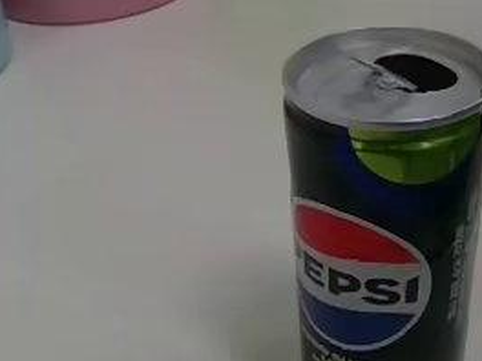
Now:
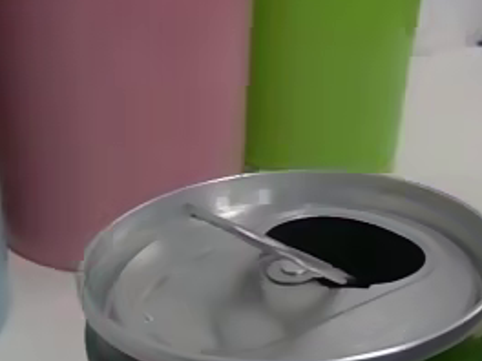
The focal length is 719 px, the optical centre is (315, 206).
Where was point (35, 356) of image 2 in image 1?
[40, 79]
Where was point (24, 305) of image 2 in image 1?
[25, 52]
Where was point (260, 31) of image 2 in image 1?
out of view
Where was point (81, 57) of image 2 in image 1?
out of view
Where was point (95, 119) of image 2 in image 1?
out of view
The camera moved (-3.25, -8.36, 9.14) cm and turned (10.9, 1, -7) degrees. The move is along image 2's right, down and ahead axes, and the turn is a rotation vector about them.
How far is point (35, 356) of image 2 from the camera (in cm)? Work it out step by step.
Match in image 1: (40, 79)
Lens distortion: small
Corrected for the turn = (40, 79) rotated by (-10.9, -1, 7) degrees = (40, 184)
Disparity in y = 184 − 356 = -172 px
Pixels from centre = 184 − 206 = -22 px
Depth = (focal length × move down − pixels from centre × move ahead) / disparity = (719 × (-8.36) − (-22) × 9.14) / (-172) = (-6010.84 − (-201.08)) / (-172) = -5809.76 / (-172) = 33.8 cm
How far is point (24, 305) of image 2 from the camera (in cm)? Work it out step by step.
Match in image 1: (25, 52)
Lens distortion: small
Corrected for the turn = (25, 52) rotated by (-10.9, -1, 7) degrees = (31, 156)
Disparity in y = 156 − 305 = -149 px
Pixels from centre = 156 − 206 = -50 px
Depth = (focal length × move down − pixels from centre × move ahead) / disparity = (719 × (-8.36) − (-50) × 9.14) / (-149) = (-6010.84 − (-457)) / (-149) = -5553.84 / (-149) = 37.3 cm
